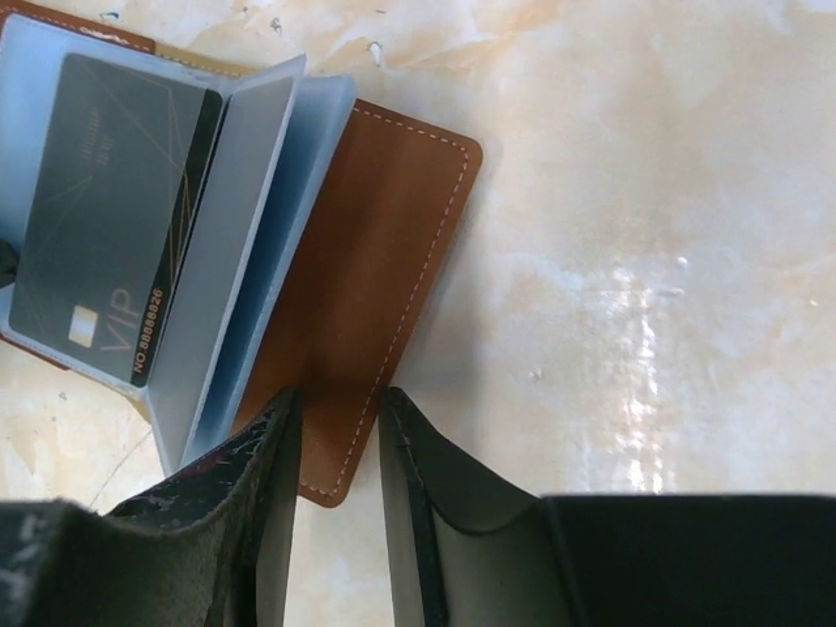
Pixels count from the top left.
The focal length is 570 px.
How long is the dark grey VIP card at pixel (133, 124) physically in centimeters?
It's 8.4 cm long.
